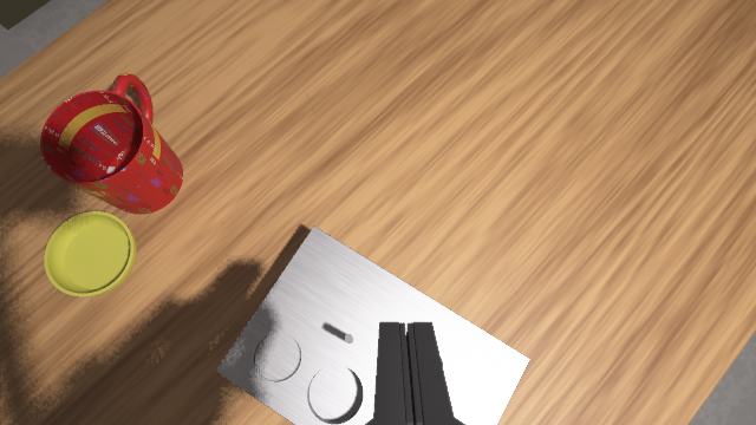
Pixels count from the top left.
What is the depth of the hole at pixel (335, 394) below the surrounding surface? About 1.5 cm.
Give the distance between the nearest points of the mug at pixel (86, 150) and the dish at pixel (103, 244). About 0.7 cm.
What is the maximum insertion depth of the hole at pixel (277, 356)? About 0.4 cm.
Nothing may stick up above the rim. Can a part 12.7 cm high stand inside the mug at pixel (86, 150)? No.
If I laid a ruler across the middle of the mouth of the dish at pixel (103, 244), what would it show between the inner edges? About 6.4 cm.
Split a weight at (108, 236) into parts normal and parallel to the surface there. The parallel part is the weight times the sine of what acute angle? About 0°.
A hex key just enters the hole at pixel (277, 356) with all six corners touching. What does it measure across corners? About 3.4 cm.
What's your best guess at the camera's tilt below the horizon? About 74°.
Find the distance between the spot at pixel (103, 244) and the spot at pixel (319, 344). About 20.3 cm.
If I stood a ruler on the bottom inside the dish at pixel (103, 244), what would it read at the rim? About 1.4 cm.
